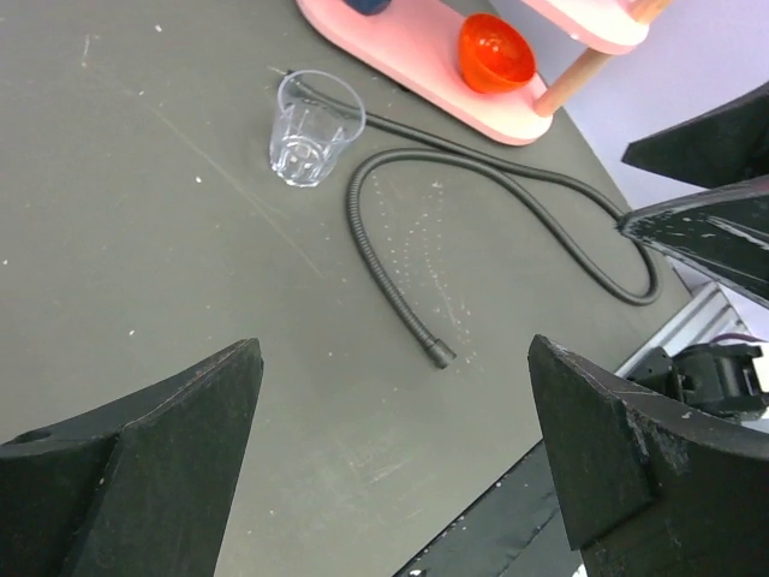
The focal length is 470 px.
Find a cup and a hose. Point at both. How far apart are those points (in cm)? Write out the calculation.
Cup: pixel (321, 113), depth ≈ 48.0 cm
Hose: pixel (452, 153), depth ≈ 60.5 cm
Gap across the image ≈ 15.1 cm
Depth gap = 60.5 - 48.0 = 12.5 cm
Straight-line distance = sqrt(gap across the image^2 + depth gap^2) = sqrt(15.1^2 + 12.5^2) = 19.6 cm
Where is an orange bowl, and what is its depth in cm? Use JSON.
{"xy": [498, 63], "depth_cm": 61.4}
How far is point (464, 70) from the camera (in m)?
0.61
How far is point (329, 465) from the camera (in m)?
0.41
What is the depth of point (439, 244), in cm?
54.8
